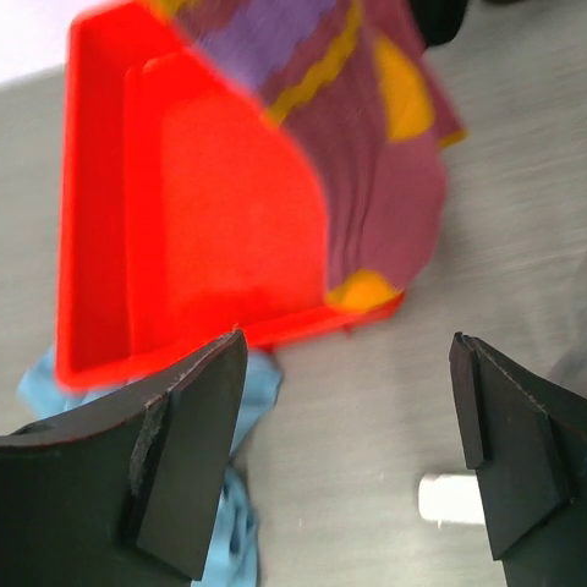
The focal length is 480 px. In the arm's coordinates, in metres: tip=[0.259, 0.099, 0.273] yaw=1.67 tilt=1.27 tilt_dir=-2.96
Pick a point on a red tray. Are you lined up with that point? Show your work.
Red tray: at (193, 213)
Going straight down, the gripper lands at: (433, 434)
Offset right in the picture: about -0.238 m
Offset up in the picture: about 0.227 m
Picture right, in the arm's axes = (cos(yaw), sin(yaw)) = (cos(1.67), sin(1.67)) = (-0.099, 0.995)
Picture up, in the arm's axes = (-sin(yaw), cos(yaw)) = (-0.995, -0.099)
Move = offset right * picture right + offset up * picture up = -0.238 * (-0.099, 0.995) + 0.227 * (-0.995, -0.099) = (-0.202, -0.259) m
Target = tip + move = (0.259, 0.099) + (-0.202, -0.259) = (0.057, -0.160) m
Length of the move = sqrt((-0.202)^2 + (-0.259)^2) = 0.328 m
Lined up (within 0.02 m)? 0.328 >= 0.02, so no
